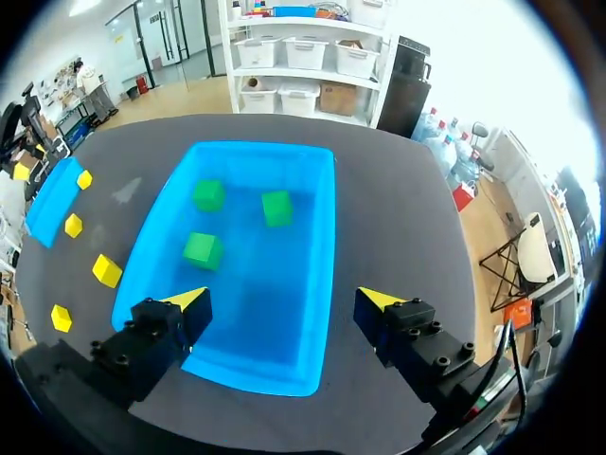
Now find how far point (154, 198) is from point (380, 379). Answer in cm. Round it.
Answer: 39
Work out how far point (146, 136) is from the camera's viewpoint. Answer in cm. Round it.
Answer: 37
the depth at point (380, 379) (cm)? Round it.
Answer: 14
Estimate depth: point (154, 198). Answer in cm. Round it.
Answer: 26
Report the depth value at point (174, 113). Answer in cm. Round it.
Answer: 182
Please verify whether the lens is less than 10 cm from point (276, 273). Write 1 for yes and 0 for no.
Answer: 0
